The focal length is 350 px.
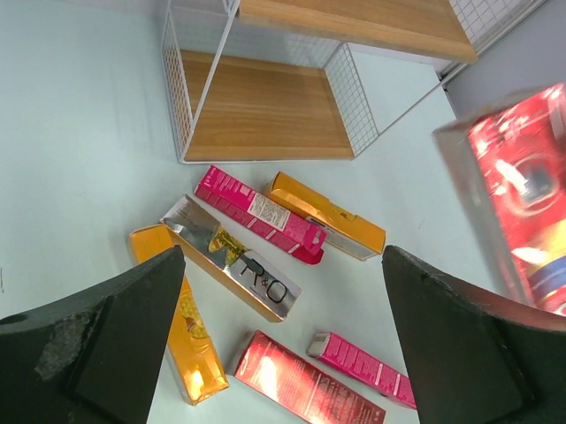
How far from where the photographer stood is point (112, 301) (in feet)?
0.298

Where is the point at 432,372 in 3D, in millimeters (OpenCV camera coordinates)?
(43, 46, 100)

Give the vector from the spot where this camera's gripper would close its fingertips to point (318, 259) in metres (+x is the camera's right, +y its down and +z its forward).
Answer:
(0.048, 0.045, 0.338)

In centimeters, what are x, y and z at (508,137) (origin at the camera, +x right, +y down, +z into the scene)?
(12.4, -4.3, 19.2)

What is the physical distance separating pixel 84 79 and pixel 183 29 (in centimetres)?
17.9

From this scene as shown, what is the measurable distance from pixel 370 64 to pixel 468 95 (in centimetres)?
30.3

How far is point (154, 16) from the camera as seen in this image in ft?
1.754

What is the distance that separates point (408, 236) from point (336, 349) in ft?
0.865

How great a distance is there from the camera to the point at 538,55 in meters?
0.727

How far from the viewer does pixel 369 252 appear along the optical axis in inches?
19.94

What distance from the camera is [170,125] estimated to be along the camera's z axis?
1.574 ft

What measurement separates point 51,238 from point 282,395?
30.4 centimetres

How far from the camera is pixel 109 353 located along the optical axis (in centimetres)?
8.9

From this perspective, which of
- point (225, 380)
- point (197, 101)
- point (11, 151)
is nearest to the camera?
point (225, 380)

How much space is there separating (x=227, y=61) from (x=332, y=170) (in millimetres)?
246

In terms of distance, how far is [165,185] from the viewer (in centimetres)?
44.6

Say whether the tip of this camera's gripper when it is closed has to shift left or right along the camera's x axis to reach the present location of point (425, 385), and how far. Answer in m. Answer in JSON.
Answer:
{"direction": "right", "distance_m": 0.045}

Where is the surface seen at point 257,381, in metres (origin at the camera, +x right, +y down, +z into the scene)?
(-0.031, 0.180, 0.372)

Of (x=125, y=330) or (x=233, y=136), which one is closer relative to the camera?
(x=125, y=330)

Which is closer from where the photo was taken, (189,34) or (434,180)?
(189,34)

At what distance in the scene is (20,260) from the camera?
1.153 feet

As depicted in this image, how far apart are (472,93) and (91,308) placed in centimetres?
98.0

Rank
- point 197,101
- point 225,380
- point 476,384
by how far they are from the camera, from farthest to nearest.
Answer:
point 197,101 → point 225,380 → point 476,384

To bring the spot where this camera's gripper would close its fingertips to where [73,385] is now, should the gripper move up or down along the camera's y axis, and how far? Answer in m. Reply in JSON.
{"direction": "down", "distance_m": 0.020}

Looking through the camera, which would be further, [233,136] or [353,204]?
[353,204]

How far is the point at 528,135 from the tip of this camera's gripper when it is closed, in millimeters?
157

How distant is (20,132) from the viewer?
39.4 cm
